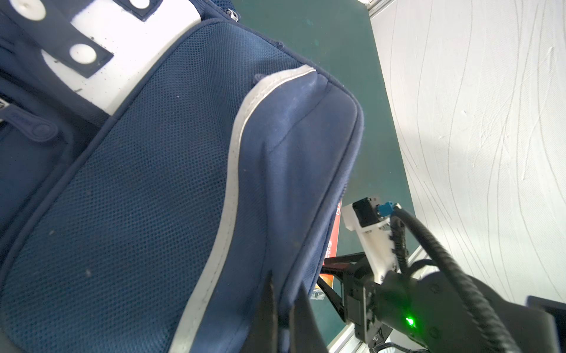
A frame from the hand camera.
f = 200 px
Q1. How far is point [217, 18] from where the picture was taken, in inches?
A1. Looks like 5.6 inches.

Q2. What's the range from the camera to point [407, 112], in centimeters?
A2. Point [407, 112] sits about 63.3 centimeters away.

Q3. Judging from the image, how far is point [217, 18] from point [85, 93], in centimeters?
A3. 9.7 centimeters or so.

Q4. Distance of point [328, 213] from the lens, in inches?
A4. 3.7 inches, roughly.

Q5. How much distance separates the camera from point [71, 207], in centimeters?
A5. It's about 10.8 centimeters away.

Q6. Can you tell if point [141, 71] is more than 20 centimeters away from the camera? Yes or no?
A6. no

